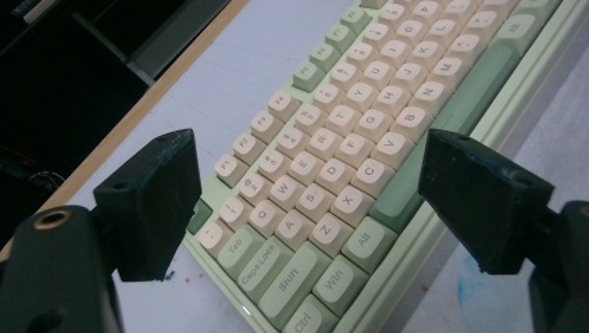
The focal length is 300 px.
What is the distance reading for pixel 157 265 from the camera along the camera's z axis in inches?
3.05

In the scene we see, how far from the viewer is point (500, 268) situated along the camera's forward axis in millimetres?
76

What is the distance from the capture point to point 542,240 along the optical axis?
6.9cm

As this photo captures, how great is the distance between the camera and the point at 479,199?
8.1cm

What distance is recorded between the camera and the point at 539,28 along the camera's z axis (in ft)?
0.661

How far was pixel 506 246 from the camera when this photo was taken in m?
0.073

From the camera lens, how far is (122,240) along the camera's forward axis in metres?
0.072

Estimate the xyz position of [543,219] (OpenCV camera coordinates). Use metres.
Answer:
(0.059, 0.013, 0.071)

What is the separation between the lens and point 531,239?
7.2cm

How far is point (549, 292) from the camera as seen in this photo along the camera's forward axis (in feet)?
0.210
